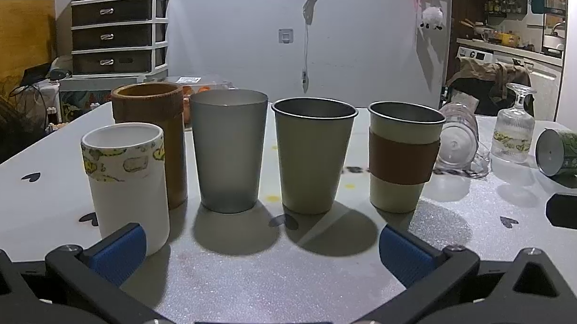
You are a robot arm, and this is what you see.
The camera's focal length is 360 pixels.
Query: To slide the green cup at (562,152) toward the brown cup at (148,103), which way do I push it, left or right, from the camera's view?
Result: left
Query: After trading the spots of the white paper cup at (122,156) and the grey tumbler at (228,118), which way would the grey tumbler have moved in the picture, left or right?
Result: left
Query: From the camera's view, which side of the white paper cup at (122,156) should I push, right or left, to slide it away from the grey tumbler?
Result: right
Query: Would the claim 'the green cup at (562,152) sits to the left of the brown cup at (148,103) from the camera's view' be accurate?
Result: no
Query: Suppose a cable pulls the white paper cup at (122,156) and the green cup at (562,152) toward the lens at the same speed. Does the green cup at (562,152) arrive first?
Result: no
